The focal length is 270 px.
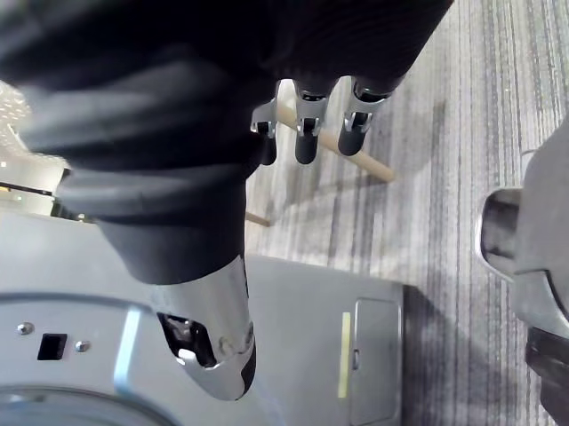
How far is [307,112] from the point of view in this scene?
14.8cm

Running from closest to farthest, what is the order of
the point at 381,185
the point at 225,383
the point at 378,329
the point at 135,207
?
the point at 135,207 → the point at 225,383 → the point at 378,329 → the point at 381,185

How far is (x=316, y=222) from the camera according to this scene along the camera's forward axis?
650 mm

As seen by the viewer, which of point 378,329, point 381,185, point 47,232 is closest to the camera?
point 47,232

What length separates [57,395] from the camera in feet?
0.59

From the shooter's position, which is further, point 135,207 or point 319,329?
point 319,329

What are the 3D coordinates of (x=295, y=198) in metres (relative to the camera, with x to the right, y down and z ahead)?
(0.051, -0.067, 0.748)

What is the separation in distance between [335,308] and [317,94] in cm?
27.1

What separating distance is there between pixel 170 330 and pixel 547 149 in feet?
0.38

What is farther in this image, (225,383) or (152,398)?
(152,398)

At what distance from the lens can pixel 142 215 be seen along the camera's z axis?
0.05 meters

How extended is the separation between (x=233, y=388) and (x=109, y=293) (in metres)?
0.17

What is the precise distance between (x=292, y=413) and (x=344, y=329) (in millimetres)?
111

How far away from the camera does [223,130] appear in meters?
0.05

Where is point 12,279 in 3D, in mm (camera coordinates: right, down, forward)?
(-171, 37, 173)

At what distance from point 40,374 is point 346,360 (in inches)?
11.68

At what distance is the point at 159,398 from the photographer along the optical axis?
0.21 meters

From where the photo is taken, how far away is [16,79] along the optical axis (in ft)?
0.13

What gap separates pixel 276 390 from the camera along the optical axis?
10.68 inches

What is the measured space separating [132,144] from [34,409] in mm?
232

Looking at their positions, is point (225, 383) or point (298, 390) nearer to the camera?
point (225, 383)

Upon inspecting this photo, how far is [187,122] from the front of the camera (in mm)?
44

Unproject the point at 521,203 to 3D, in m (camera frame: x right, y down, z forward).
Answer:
(0.058, -0.004, 0.064)
